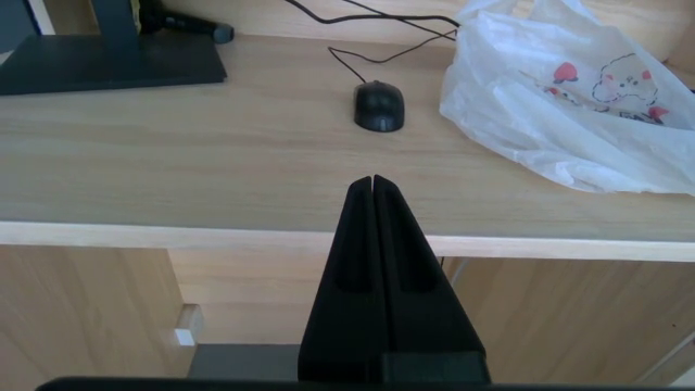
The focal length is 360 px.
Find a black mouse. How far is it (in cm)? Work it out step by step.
Location: (380, 104)
Opposite edges: (355, 106), (404, 106)
Size in pixels = 404 − 355 = 49 px
Real size ≈ 4.9 cm
Distance = focal length × real size / size in pixels = 360 × 4.9 / 49 = 36.0 cm
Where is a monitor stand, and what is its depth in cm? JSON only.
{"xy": [114, 60], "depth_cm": 41.9}
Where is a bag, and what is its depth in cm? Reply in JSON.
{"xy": [599, 134], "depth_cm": 25.9}
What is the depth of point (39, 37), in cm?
45.4
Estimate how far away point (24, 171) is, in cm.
25.8
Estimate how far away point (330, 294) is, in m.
0.074
